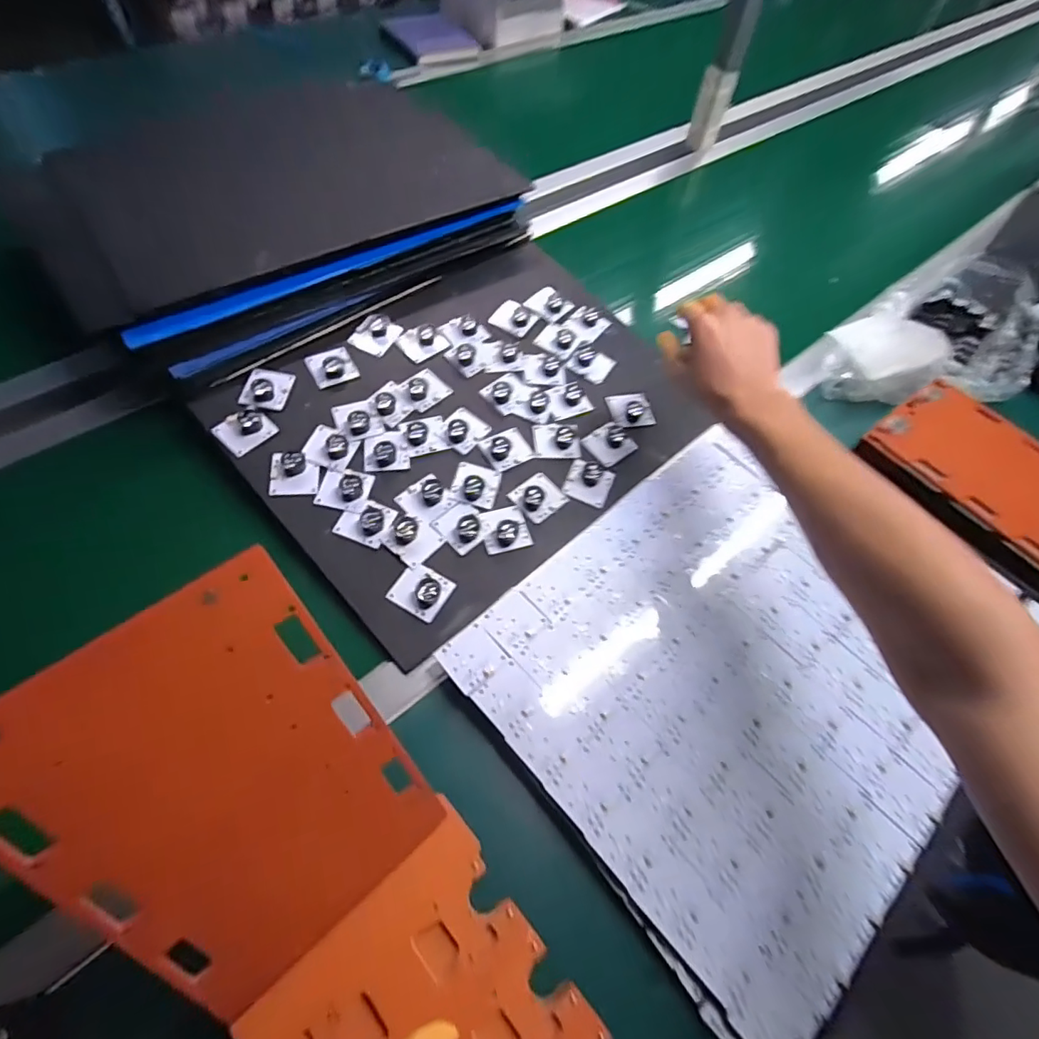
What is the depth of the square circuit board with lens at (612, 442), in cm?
62.5
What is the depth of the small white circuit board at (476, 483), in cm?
57.3
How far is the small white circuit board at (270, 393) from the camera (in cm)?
59.7
